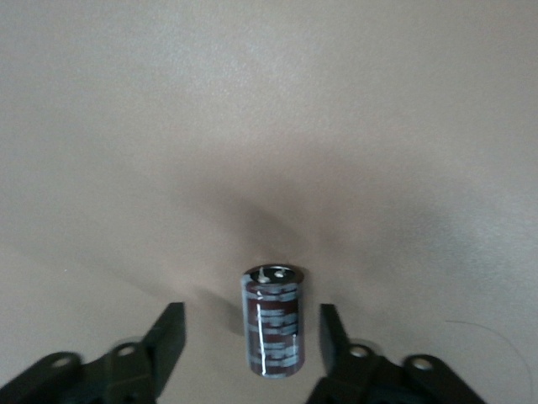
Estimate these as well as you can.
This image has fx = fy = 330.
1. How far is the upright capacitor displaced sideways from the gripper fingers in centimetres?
1.2 right
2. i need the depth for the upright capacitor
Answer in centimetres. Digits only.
14.8
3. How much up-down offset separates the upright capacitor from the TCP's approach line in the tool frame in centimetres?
1.2 up
